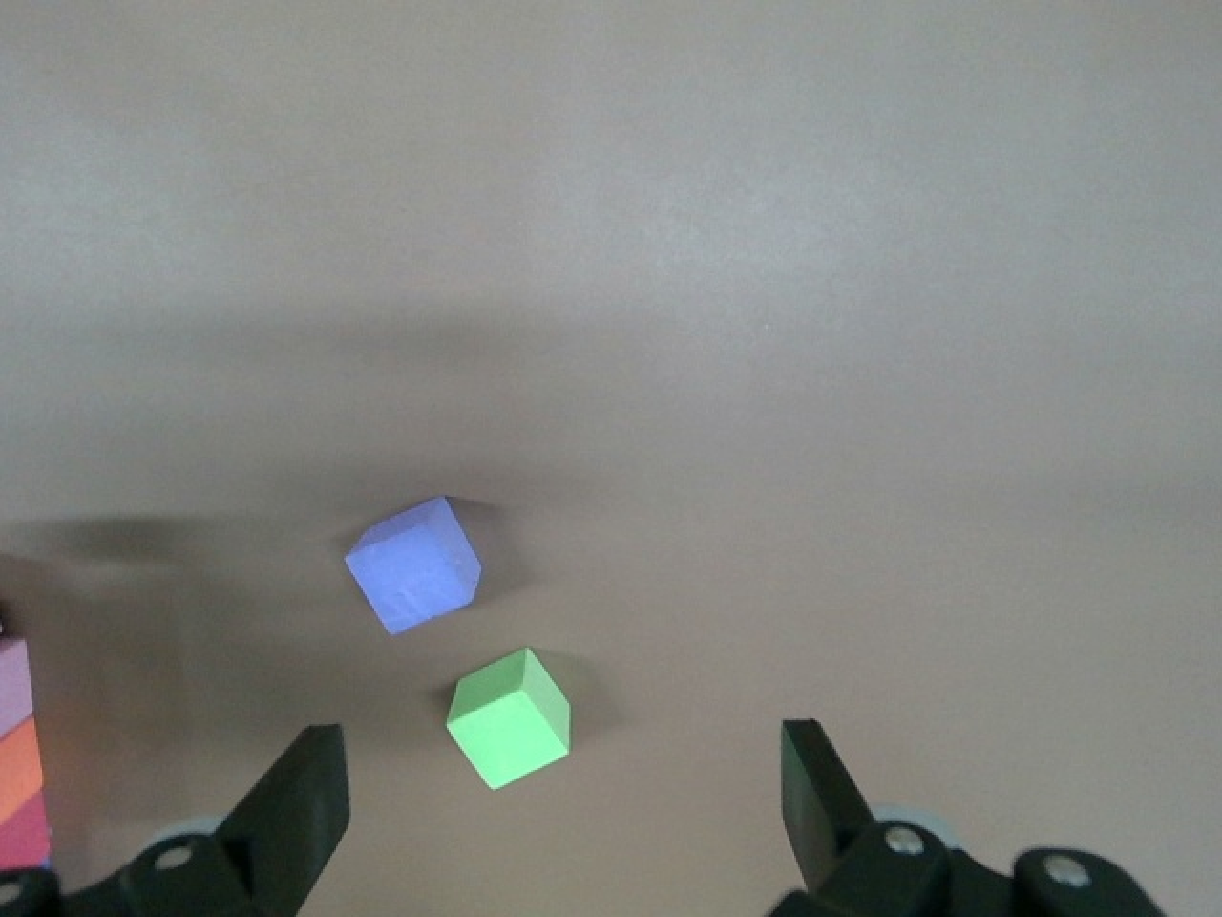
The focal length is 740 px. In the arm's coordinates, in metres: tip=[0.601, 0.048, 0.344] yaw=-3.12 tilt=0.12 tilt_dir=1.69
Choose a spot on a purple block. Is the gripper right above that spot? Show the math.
Purple block: at (413, 564)
Going straight down, the gripper lands at: (588, 430)
Gap right in the image ≈ -0.110 m
Gap up in the image ≈ -0.072 m
Image right, in the arm's axes = (cos(yaw), sin(yaw)) = (cos(-3.12), sin(-3.12)) = (-1.000, -0.022)
Image up, in the arm's axes = (-sin(yaw), cos(yaw)) = (0.022, -1.000)
Move = gap right × image right + gap up × image up = -0.110 × (-1.000, -0.022) + (-0.072) × (0.022, -1.000) = (0.108, 0.074) m
New position = tip + move = (0.601, 0.048) + (0.108, 0.074) = (0.709, 0.122) m
Length of the move = √(0.108² + 0.074²) = 0.131 m
Lined up (within 0.02 m)? 0.131 ≥ 0.02, so no
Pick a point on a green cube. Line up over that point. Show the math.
Green cube: at (506, 721)
Going straight down, the gripper lands at: (588, 430)
Gap right in the image ≈ -0.057 m
Gap up in the image ≈ -0.184 m
Image right, in the arm's axes = (cos(yaw), sin(yaw)) = (cos(-3.12), sin(-3.12)) = (-1.000, -0.022)
Image up, in the arm's axes = (-sin(yaw), cos(yaw)) = (0.022, -1.000)
Move = gap right × image right + gap up × image up = -0.057 × (-1.000, -0.022) + (-0.184) × (0.022, -1.000) = (0.053, 0.185) m
New position = tip + move = (0.601, 0.048) + (0.053, 0.185) = (0.654, 0.233) m
Length of the move = √(0.053² + 0.185²) = 0.192 m
Lined up to begin with (within 0.02 m)? 0.192 ≥ 0.02, so no
